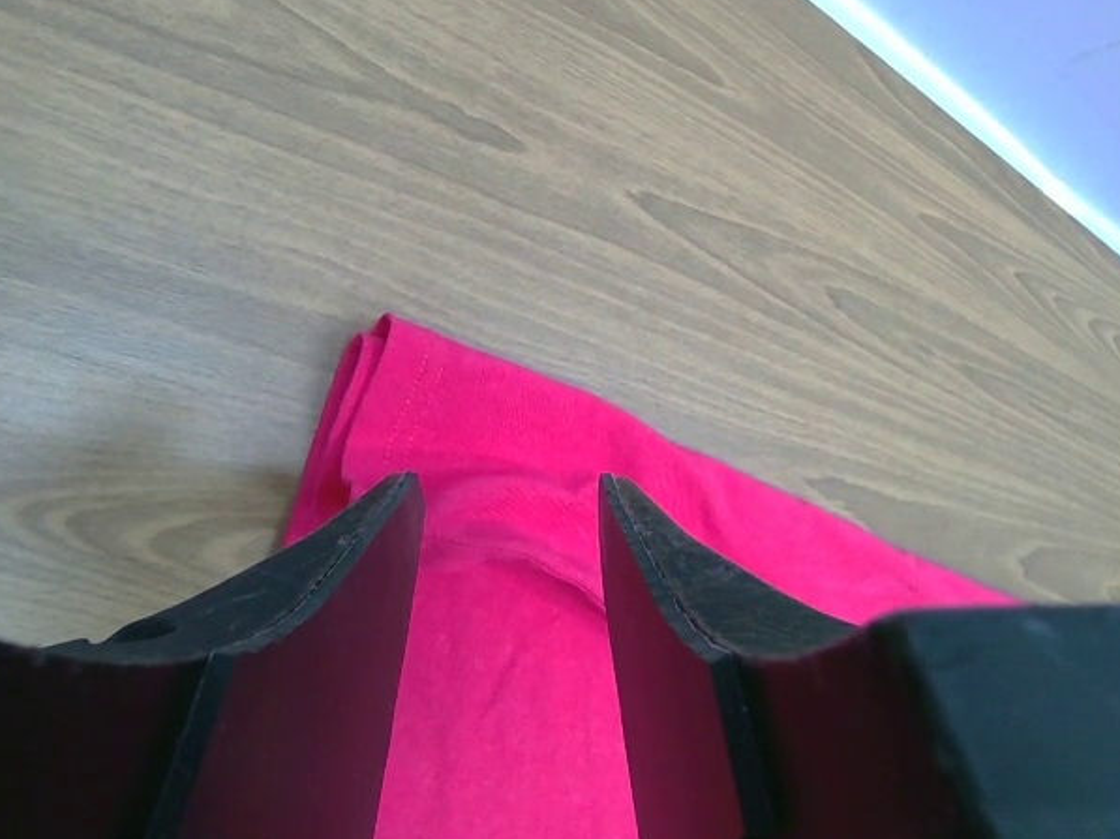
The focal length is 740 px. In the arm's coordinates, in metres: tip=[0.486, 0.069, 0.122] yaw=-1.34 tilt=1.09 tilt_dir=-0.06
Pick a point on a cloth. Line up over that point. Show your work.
Cloth: pixel (505, 740)
Where the gripper would land: (364, 493)
Gap right in the picture ≈ 0.054 m
Gap up in the picture ≈ -0.087 m
Picture right, in the arm's axes = (cos(yaw), sin(yaw)) = (cos(-1.34), sin(-1.34)) = (0.229, -0.973)
Picture up, in the arm's axes = (-sin(yaw), cos(yaw)) = (0.973, 0.229)
Move = gap right × picture right + gap up × picture up = 0.054 × (0.229, -0.973) + (-0.087) × (0.973, 0.229) = (-0.072, -0.072) m
New position = tip + move = (0.486, 0.069) + (-0.072, -0.072) = (0.414, -0.003) m
Distance to move = √((-0.072)² + (-0.072)²) = 0.102 m
Lined up already (within 0.02 m)? 0.102 ≥ 0.02, so no
